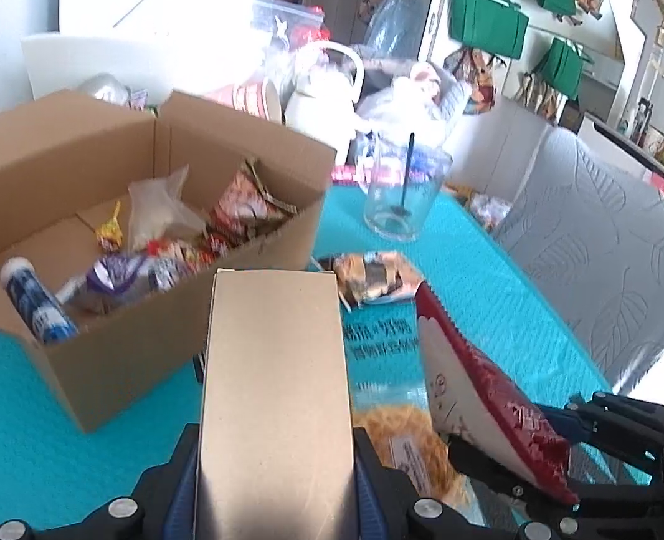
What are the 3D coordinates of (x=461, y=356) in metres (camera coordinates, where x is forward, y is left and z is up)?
(0.122, -0.045, -0.027)

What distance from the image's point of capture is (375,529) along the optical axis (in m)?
0.072

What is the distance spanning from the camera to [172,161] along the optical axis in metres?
0.386

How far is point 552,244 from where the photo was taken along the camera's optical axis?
0.599 metres

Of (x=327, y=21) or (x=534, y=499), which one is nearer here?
(x=534, y=499)

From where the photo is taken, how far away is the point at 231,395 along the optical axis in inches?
4.01

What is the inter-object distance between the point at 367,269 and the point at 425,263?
0.105 metres

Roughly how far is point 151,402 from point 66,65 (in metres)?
0.511

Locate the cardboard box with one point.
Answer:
(124, 226)

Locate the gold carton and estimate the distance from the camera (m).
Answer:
(275, 415), 0.100 m

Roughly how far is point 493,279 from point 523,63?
2.276 metres

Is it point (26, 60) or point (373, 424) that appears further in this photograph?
point (26, 60)

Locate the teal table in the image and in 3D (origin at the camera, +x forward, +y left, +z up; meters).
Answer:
(12, 453), at (0.151, 0.193, -0.104)

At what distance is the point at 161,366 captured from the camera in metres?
0.215

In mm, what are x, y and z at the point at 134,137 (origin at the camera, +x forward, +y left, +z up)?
(360, 205, 153)

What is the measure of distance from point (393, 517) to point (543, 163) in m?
0.717

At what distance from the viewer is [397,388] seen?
9.63 inches

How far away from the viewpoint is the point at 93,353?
155 mm

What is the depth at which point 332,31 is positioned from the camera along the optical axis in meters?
2.804

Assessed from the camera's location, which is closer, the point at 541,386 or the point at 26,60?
the point at 541,386
